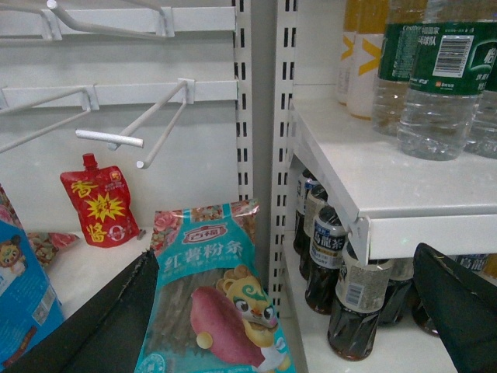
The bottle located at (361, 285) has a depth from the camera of 36 centimetres.
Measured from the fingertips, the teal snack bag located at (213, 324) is 30 centimetres away.
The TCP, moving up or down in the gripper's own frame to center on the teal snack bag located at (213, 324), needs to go 25 centimetres down.
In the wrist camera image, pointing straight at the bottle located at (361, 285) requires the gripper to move down.
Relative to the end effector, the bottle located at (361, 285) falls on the right.
